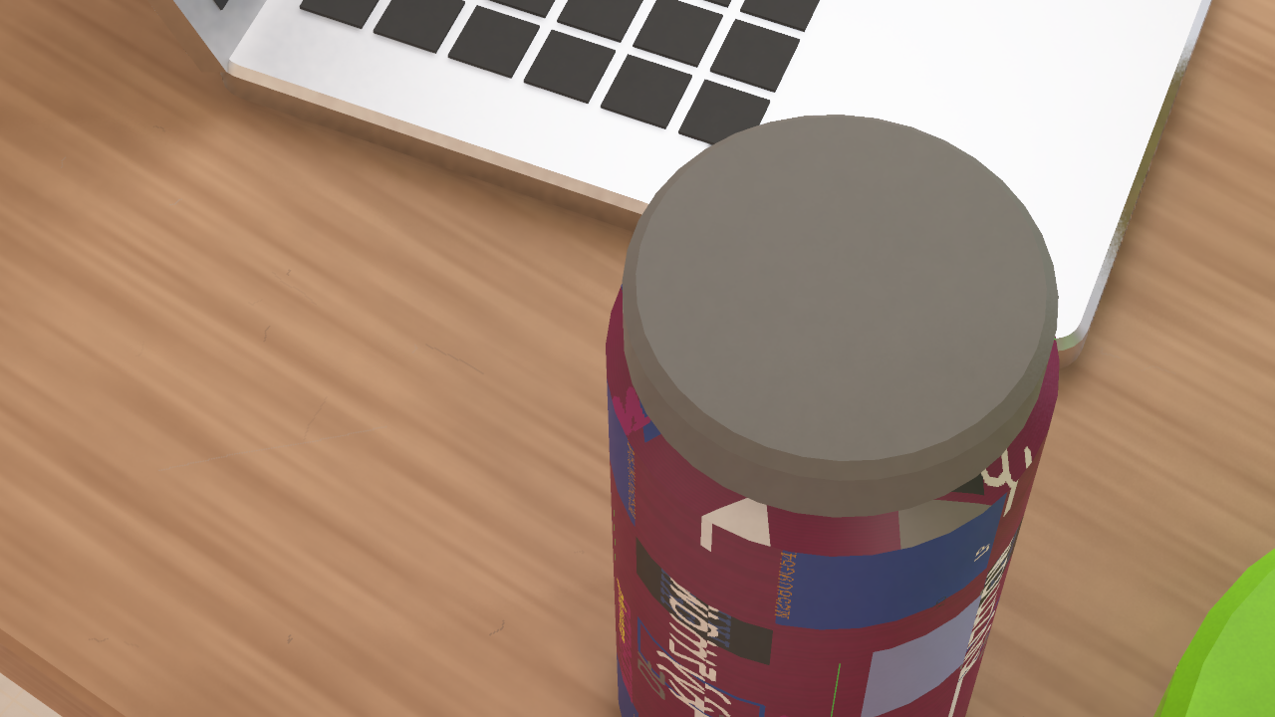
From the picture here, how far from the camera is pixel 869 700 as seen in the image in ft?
1.266

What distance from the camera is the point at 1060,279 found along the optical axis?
0.504 meters

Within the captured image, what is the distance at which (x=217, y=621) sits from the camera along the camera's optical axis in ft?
1.565

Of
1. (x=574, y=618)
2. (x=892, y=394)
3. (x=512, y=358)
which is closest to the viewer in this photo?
(x=892, y=394)

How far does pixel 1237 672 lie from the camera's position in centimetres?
43.2

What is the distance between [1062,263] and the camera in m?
0.506

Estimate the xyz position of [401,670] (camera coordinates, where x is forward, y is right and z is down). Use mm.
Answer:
(471, -47, 63)

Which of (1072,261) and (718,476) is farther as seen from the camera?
(1072,261)

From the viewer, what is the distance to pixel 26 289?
20.44 inches

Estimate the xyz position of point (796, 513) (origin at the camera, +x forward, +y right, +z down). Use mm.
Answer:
(337, 23, 22)

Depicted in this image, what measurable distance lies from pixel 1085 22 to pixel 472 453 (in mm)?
175

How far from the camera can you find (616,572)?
0.405 metres

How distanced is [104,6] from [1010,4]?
0.215 m

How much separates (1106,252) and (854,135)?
6.71 inches

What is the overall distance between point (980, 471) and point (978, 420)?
13 mm

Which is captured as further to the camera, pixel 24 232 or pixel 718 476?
pixel 24 232

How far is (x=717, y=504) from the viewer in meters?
0.340
